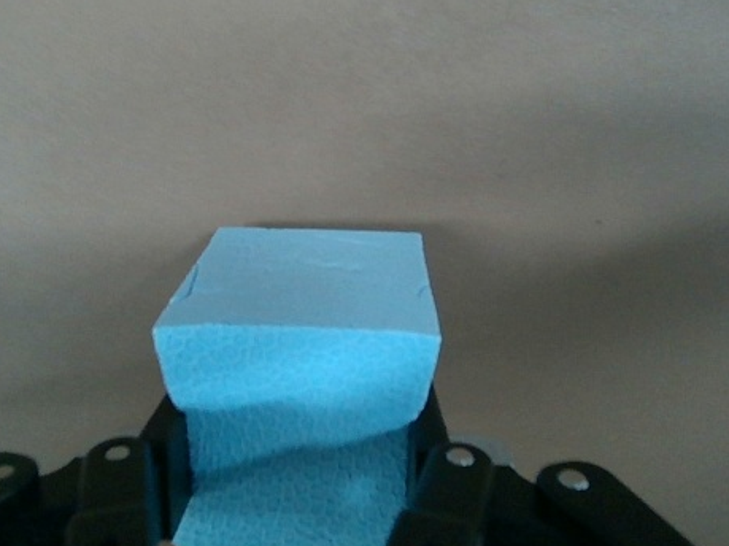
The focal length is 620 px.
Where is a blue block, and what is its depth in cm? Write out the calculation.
Position in the image: (297, 338)
Edges: (168, 391), (424, 398)
Apparent size = √((424 − 168)² + (398 − 391)²) = 256 px
Actual size ≈ 5.5 cm
Distance from the camera = focal length × actual size / apparent size = 620 × 5.5 / 256 = 13.3 cm
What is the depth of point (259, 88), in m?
0.177
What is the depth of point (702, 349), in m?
0.203
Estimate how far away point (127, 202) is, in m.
0.177
